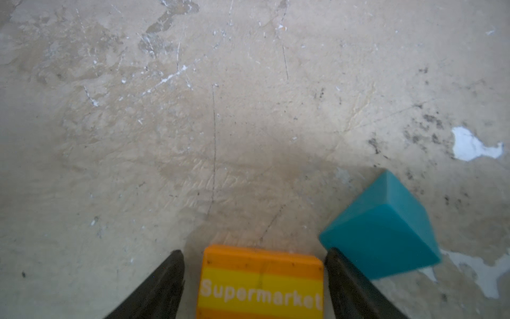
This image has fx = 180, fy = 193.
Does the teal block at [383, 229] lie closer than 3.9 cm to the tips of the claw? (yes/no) No
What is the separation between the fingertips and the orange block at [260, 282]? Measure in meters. 0.012 m
